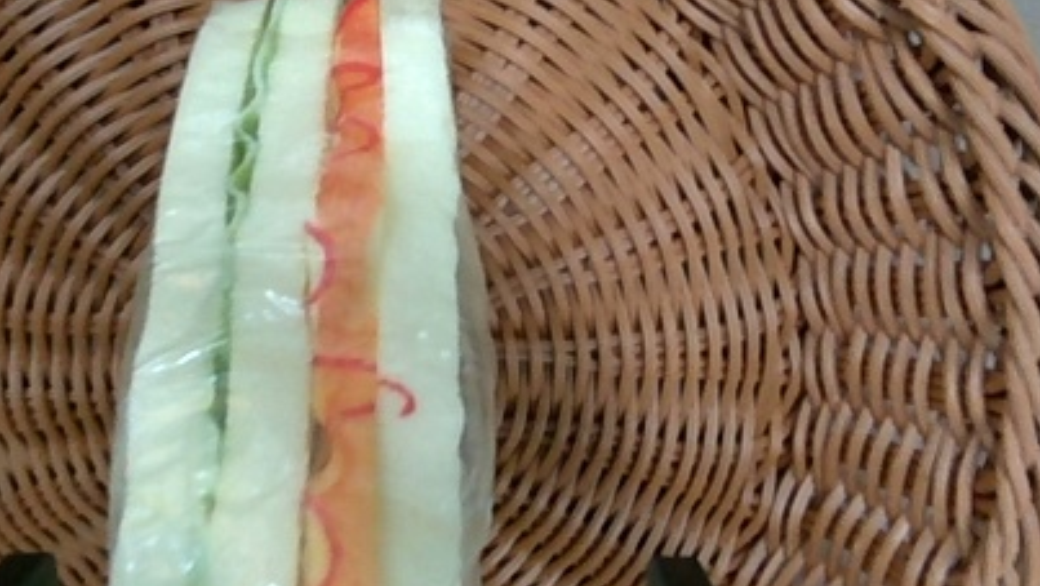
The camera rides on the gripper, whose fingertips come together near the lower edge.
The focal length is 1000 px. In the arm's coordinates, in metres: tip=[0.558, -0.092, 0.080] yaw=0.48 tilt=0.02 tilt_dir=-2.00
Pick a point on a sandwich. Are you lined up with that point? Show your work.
Sandwich: pixel (298, 473)
Where the gripper would land: (361, 571)
Offset right in the picture: about -0.006 m
Offset up in the picture: about 0.027 m
Picture right, in the arm's axes = (cos(yaw), sin(yaw)) = (cos(0.48), sin(0.48)) = (0.887, 0.462)
Picture up, in the arm's axes = (-sin(yaw), cos(yaw)) = (-0.462, 0.887)
Move = offset right * picture right + offset up * picture up = -0.006 * (0.887, 0.462) + 0.027 * (-0.462, 0.887) = (-0.018, 0.021) m
Target = tip + move = (0.558, -0.092) + (-0.018, 0.021) = (0.540, -0.071) m
Length of the move = sqrt((-0.018)^2 + 0.021^2) = 0.028 m
Lined up (within 0.02 m)? 0.028 >= 0.02, so no
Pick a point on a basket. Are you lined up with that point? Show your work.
Basket: pixel (790, 135)
Where the gripper would land: (361, 571)
Offset right in the picture: about 0.087 m
Offset up in the picture: about 0.067 m
Picture right, in the arm's axes = (cos(yaw), sin(yaw)) = (cos(0.48), sin(0.48)) = (0.887, 0.462)
Picture up, in the arm's axes = (-sin(yaw), cos(yaw)) = (-0.462, 0.887)
Move = offset right * picture right + offset up * picture up = 0.087 * (0.887, 0.462) + 0.067 * (-0.462, 0.887) = (0.046, 0.100) m
Target = tip + move = (0.558, -0.092) + (0.046, 0.100) = (0.604, 0.008) m
Length of the move = sqrt(0.046^2 + 0.100^2) = 0.110 m
Lined up (within 0.02 m)? 0.110 >= 0.02, so no
